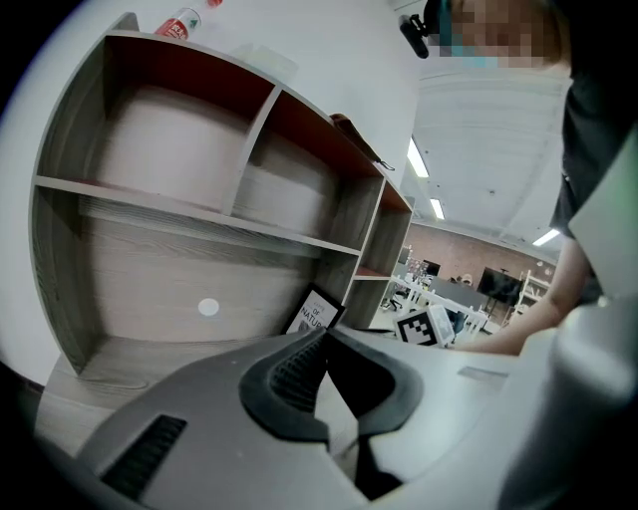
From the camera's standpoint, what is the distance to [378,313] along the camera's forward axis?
2518 mm

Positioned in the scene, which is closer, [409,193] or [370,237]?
[370,237]

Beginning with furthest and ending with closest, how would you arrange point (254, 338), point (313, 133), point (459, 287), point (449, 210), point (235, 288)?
point (449, 210), point (459, 287), point (254, 338), point (235, 288), point (313, 133)

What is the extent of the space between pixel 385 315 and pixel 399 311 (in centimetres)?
63.7

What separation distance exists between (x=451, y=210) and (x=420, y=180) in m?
1.443

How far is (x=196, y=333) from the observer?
0.296 meters

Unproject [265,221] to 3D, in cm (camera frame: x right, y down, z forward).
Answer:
(-13.0, -7.7, 33.9)

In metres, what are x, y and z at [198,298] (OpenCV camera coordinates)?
(-0.283, 0.103, 0.287)

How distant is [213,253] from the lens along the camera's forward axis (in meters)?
0.286

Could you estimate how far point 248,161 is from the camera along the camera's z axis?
0.275 metres

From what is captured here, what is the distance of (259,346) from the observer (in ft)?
0.254

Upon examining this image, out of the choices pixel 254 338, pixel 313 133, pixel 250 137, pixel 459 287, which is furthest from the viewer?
pixel 459 287

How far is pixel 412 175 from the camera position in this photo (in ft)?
8.873

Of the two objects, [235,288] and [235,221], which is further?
[235,288]

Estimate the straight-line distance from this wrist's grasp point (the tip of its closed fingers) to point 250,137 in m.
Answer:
0.237

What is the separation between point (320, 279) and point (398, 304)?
3311mm

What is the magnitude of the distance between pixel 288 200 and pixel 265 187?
0.065m

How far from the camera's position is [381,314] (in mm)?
2528

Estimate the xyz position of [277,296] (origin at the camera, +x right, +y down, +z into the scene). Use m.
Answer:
(-0.127, 0.124, 0.424)

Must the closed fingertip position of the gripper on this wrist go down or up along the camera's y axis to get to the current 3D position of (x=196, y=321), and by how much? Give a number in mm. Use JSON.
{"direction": "down", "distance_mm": 113}

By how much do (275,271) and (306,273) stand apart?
0.345 feet

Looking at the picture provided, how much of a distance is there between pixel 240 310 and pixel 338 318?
0.863 feet

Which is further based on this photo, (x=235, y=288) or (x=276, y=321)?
(x=276, y=321)

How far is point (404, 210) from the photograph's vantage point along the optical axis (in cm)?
53.7

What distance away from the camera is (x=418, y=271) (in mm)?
2265

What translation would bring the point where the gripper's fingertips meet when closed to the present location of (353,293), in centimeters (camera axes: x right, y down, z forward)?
(14.2, 12.7, 56.1)

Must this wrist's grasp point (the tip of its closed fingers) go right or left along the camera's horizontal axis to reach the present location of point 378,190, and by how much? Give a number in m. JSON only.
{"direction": "right", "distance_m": 0.141}
